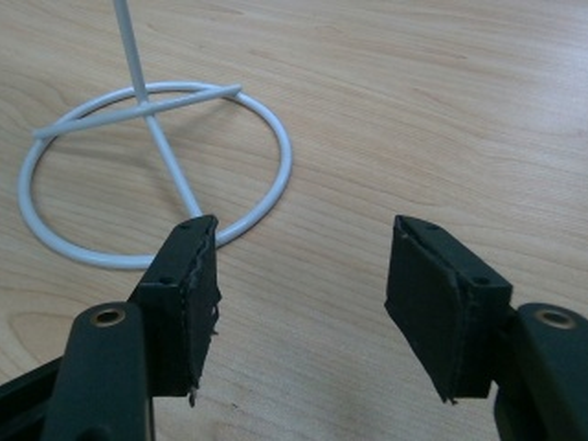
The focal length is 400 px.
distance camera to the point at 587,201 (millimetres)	199
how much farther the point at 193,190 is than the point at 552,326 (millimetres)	126
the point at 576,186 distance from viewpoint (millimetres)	205
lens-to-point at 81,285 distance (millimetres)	155
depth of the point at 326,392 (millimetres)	135
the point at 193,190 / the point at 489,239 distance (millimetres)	137
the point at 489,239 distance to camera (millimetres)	180
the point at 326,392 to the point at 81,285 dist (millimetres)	103
